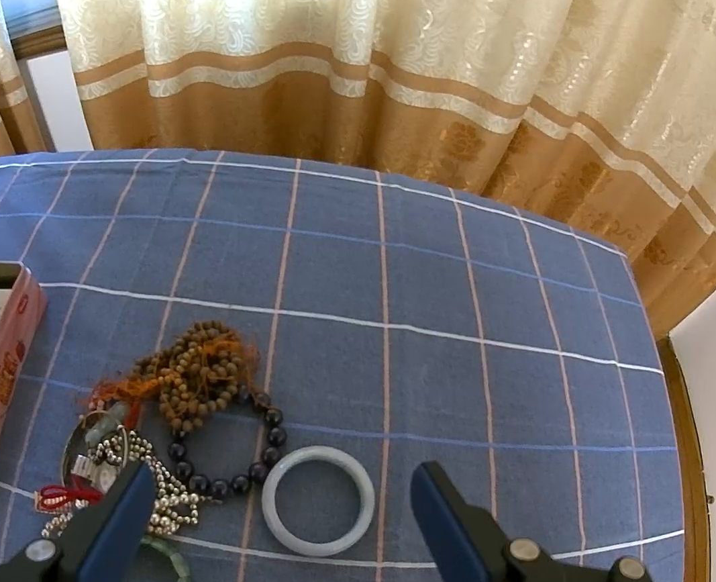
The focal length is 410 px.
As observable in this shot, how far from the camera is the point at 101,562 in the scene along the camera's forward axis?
0.057 metres

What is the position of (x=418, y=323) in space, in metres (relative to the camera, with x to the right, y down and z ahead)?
(0.051, 0.027, 0.345)

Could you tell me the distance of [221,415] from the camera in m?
0.265

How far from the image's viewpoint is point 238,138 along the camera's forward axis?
0.747 metres

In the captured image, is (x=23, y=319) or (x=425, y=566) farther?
(x=23, y=319)

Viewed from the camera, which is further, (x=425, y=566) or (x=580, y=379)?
(x=580, y=379)

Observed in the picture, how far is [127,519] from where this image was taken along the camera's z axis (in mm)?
73

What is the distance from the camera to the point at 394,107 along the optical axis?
714 mm

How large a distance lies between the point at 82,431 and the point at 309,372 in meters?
0.176

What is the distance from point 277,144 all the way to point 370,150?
19.0 cm

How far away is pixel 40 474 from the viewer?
20.3cm

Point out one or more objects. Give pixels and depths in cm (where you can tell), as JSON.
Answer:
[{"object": "dark bead bracelet", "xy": [274, 435]}, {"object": "open pink tin", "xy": [6, 372], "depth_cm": 22.5}, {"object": "pale jade bangle", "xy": [318, 501]}]

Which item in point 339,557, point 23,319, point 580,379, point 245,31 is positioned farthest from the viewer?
point 245,31

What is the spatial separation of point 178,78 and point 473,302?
606 millimetres

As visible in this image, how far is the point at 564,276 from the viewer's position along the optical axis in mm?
432

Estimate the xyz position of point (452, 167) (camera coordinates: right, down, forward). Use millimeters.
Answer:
(195, -249, 787)

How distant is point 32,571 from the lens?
45mm

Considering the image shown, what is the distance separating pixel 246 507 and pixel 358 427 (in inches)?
3.76
